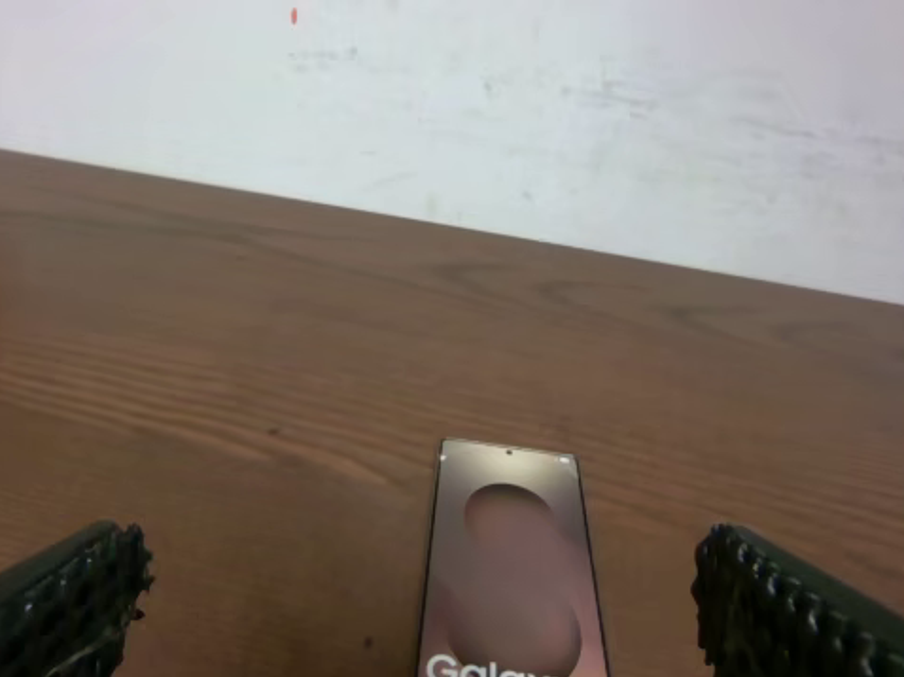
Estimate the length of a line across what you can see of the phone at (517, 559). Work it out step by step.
Physical size ≈ 7.5 cm
Edge pixels: (428, 559), (591, 559)
Apparent size = 591 - 428 = 163 px
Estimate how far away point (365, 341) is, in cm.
42.0
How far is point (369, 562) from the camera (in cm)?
27.6
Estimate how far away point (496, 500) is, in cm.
30.6
